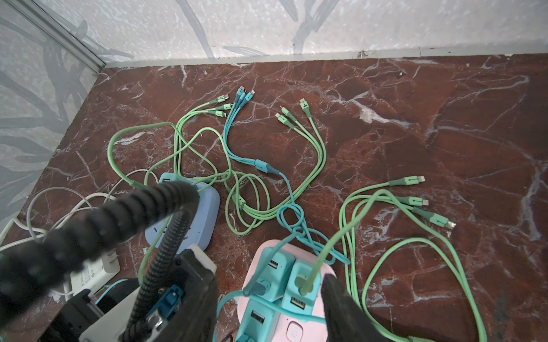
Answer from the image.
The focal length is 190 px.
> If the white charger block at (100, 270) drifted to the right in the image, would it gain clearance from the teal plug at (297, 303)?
no
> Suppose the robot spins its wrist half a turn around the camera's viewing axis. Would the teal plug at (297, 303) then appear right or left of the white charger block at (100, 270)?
left
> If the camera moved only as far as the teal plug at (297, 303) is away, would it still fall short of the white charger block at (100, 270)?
yes
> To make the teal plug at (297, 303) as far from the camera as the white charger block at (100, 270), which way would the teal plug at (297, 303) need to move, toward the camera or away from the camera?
away from the camera
